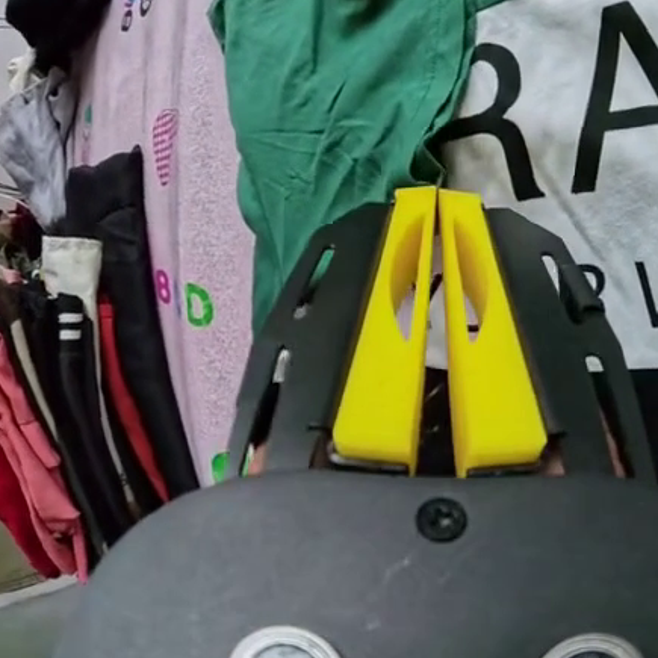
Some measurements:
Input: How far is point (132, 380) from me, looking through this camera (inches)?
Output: Somewhere near 26 inches.
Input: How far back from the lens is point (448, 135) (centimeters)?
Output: 23 centimeters, roughly.
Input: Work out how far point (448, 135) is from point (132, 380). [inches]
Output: 24 inches
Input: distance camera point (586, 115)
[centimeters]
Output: The depth is 17 centimeters.
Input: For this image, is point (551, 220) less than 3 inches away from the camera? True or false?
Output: false
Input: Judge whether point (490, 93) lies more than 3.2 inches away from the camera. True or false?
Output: true
